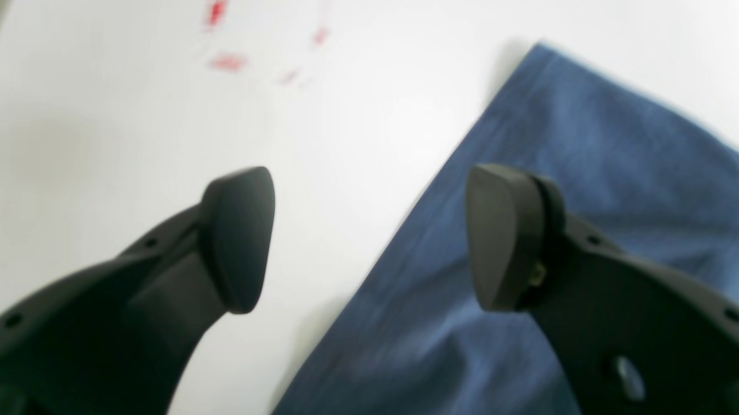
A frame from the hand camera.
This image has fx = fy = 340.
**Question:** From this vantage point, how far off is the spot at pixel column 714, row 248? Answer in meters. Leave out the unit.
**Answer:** 0.262

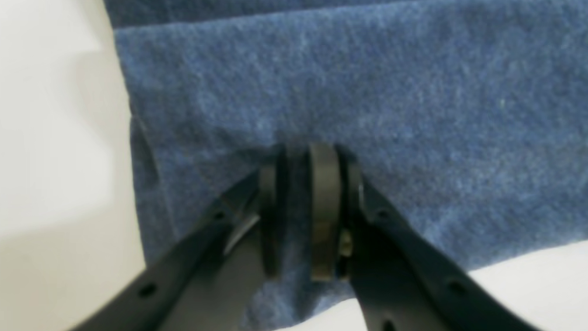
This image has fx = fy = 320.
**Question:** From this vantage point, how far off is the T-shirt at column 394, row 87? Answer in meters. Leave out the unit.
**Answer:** 0.115

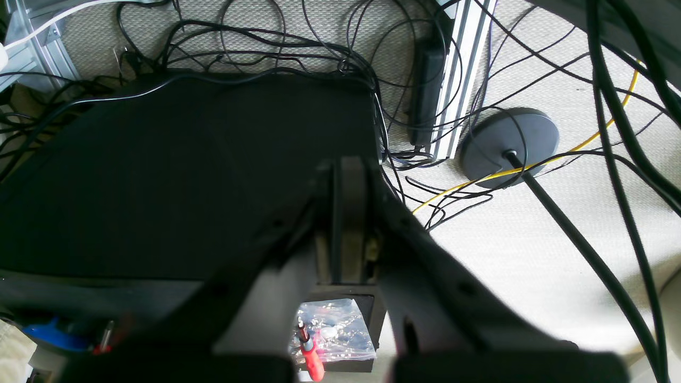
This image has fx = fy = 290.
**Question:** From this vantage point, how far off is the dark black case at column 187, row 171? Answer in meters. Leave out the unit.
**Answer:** 0.340

